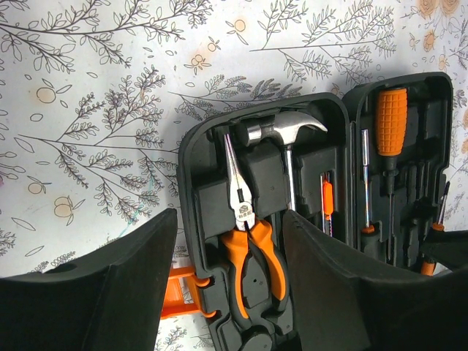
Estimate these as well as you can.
[request] Does nudging the hammer seen at column 280, row 127 on its left side, as the camera sees it, move it farther or closer, relative to the thick screwdriver seen at column 392, row 104?
[reply] closer
[request] Which side of the thick screwdriver seen at column 392, row 104 is its near side to the gripper, left or right, as the camera sees it?
[reply] left
